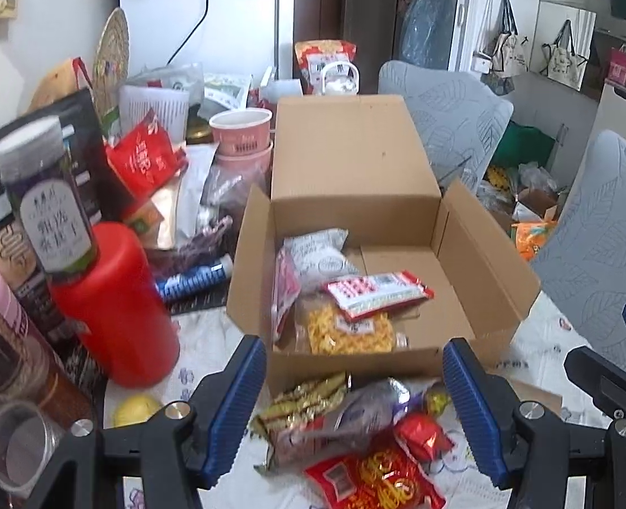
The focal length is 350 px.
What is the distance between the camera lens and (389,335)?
34.5 centimetres

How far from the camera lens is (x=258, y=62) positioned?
2.936 feet

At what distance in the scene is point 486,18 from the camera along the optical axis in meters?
1.455

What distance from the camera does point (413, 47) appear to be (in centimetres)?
180.4

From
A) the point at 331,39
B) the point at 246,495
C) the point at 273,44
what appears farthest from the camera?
the point at 331,39

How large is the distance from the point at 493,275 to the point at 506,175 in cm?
200.8

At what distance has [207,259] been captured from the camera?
0.433m

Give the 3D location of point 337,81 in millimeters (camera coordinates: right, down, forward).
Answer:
(49, -392, 715)

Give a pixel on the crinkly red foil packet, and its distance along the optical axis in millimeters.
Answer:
[375, 490], 227 millimeters

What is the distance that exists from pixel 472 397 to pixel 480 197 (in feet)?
6.032

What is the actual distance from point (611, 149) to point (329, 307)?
2.191 ft

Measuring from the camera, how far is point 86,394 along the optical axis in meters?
0.287

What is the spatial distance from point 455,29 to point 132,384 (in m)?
2.084

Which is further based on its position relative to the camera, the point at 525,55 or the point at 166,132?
the point at 525,55

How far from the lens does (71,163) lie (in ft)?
0.949

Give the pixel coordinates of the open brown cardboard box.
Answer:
(353,264)

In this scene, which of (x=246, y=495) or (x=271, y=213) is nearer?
(x=246, y=495)

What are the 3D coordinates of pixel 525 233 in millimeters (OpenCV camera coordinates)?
(936, -92, 1324)

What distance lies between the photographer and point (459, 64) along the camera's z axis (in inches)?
64.13
